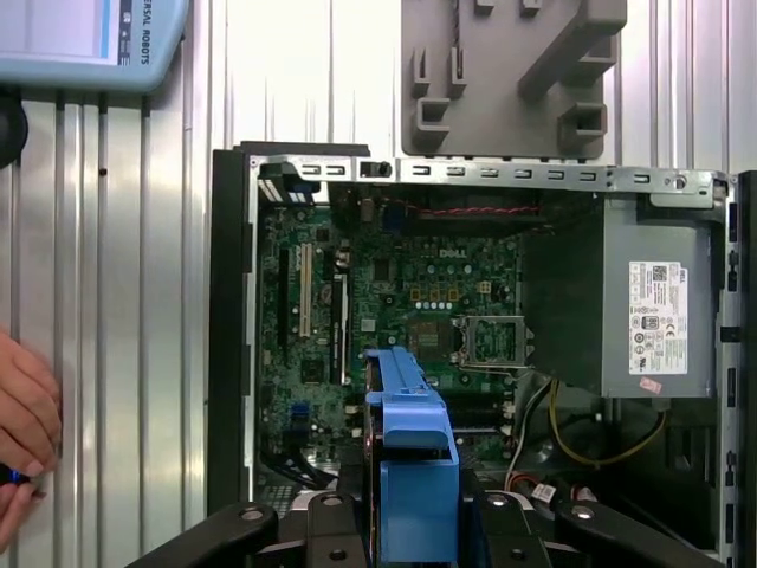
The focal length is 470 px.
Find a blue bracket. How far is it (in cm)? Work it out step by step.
Location: (419, 484)
Edges: (381, 458), (455, 451)
Apparent size = sqrt((455 - 381)**2 + (458 - 451)**2) = 74 px
Physical size ~ 2.1 cm
Depth = focal length * physical size / apparent size = 470 * 2.1 / 74 = 13.3 cm
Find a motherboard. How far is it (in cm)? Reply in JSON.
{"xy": [343, 295], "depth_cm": 43.4}
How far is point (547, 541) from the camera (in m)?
0.11
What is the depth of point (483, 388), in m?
0.46
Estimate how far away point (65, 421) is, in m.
0.45
